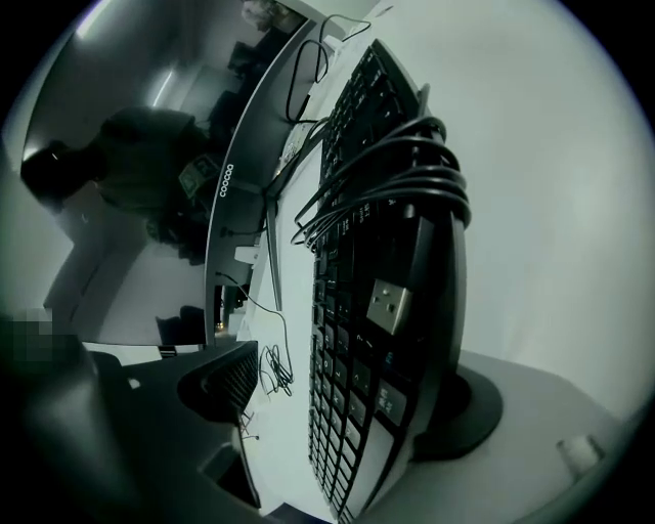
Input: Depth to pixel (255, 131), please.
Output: around 19.3 centimetres
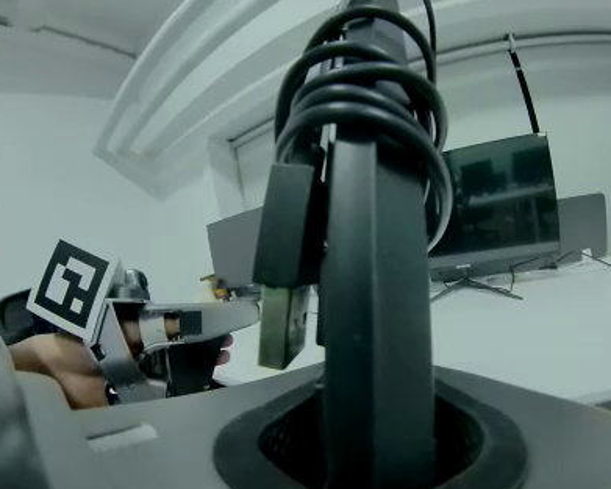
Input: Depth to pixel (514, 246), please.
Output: around 50.6 centimetres
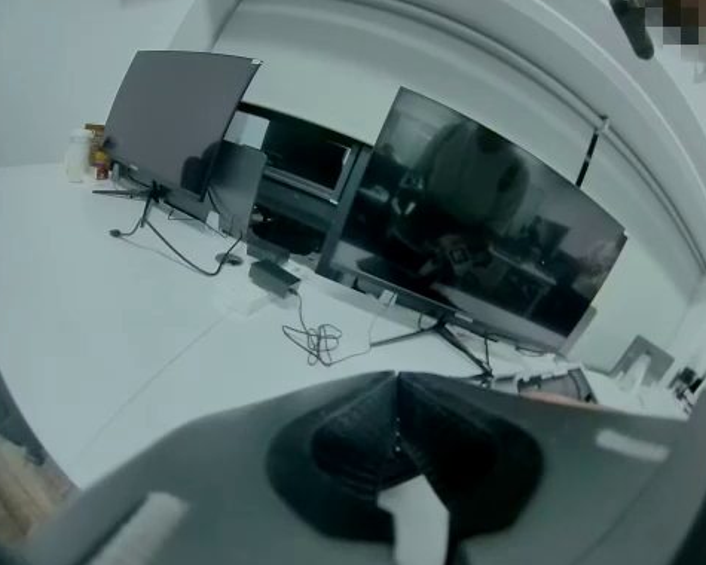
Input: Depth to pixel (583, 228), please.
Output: around 31.4 centimetres
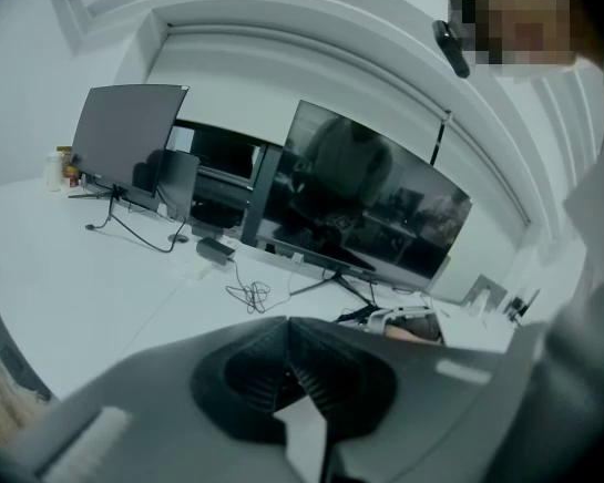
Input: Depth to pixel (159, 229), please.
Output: around 44.3 centimetres
